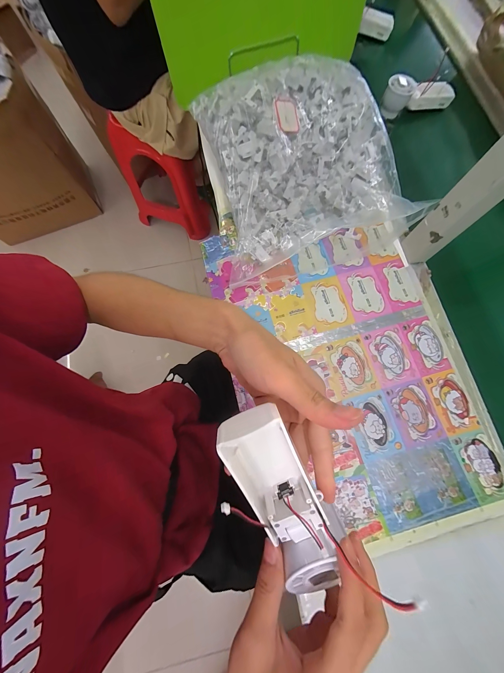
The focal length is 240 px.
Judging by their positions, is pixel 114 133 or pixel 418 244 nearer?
pixel 418 244

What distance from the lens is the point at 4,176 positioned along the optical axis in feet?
3.297

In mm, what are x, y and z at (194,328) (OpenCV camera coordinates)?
(-55, -7, 226)

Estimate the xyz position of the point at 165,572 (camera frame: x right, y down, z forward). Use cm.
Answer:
(-14.2, 38.7, 39.2)

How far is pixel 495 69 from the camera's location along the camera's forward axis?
1.719ft

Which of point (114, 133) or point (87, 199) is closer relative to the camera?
point (114, 133)

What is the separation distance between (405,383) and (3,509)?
47.0cm

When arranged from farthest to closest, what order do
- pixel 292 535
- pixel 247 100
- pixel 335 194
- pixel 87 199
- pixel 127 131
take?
1. pixel 87 199
2. pixel 127 131
3. pixel 335 194
4. pixel 247 100
5. pixel 292 535

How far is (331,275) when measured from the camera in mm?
420

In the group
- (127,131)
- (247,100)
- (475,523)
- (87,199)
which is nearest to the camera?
(475,523)

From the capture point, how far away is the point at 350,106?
389 mm

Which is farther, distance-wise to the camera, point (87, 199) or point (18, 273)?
point (87, 199)

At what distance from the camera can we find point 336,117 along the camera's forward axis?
396 mm

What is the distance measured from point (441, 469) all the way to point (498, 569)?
0.417 ft

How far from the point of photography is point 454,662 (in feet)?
0.977

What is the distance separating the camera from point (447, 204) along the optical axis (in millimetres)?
331

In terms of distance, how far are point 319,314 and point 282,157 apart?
9.96 inches

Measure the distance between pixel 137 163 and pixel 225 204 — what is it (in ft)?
2.919

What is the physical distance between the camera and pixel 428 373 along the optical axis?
0.376 metres

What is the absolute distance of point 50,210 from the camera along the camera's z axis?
119.3 cm

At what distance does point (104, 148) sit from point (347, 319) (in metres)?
1.680

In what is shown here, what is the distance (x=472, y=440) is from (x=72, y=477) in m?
0.511

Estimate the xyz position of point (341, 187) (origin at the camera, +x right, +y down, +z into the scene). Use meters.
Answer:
(0.161, -0.268, 0.430)
